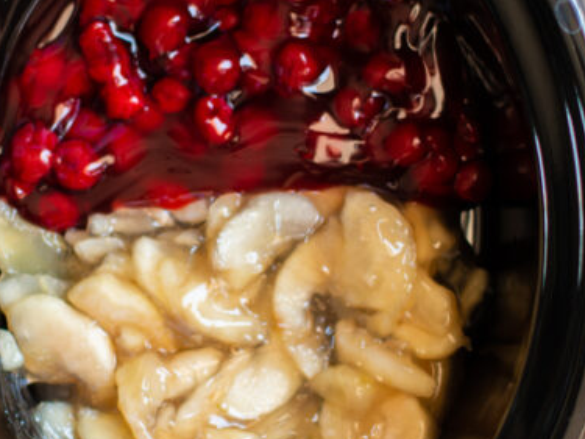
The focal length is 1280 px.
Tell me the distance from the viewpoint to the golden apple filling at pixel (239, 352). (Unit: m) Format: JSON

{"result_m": 0.485}

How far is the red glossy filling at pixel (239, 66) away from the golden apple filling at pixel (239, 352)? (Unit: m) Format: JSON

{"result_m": 0.108}

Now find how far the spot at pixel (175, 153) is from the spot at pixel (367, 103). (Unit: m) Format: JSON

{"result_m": 0.077}

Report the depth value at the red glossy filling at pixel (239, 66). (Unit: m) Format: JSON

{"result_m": 0.487}

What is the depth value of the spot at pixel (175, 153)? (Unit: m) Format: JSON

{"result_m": 0.499}

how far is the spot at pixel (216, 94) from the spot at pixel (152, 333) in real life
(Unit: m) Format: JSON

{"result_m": 0.094}

